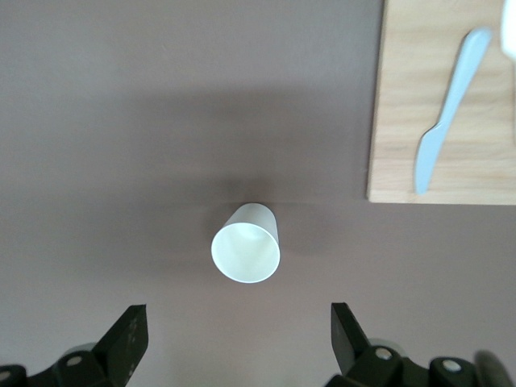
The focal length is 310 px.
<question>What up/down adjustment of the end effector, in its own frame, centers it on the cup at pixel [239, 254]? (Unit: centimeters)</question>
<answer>3.7 centimeters down.</answer>
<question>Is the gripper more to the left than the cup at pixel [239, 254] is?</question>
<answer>Nope.</answer>
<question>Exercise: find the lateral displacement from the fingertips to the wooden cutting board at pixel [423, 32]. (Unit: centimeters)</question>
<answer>17.4 centimeters right.</answer>
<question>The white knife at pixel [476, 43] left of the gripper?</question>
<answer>Nope.</answer>
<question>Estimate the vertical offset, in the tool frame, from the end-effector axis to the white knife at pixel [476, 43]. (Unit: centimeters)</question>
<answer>19.0 centimeters up.</answer>
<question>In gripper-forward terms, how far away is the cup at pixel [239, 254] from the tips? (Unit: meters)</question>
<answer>0.212 meters.</answer>
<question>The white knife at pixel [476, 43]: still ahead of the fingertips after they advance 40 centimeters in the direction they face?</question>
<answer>Nope.</answer>
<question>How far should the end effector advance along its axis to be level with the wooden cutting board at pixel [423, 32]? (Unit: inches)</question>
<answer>6.5 inches.</answer>
